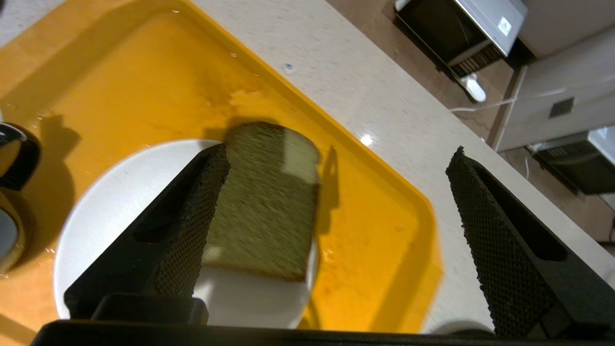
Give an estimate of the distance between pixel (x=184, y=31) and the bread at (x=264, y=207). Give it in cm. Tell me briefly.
18.6 centimetres or so.
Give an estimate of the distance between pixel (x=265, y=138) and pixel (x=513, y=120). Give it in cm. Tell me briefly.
177.2 centimetres or so.
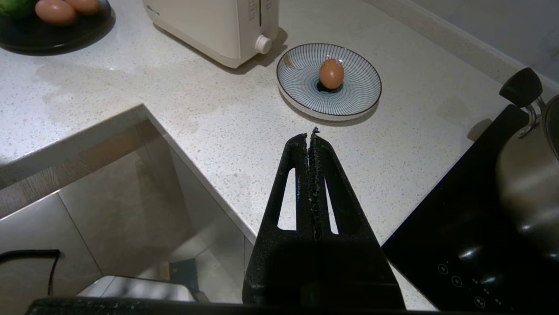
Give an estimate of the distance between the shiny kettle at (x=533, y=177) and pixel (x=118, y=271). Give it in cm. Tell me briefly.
125.2 centimetres or so.
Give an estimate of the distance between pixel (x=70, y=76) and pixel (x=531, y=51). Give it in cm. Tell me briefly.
82.8 centimetres or so.
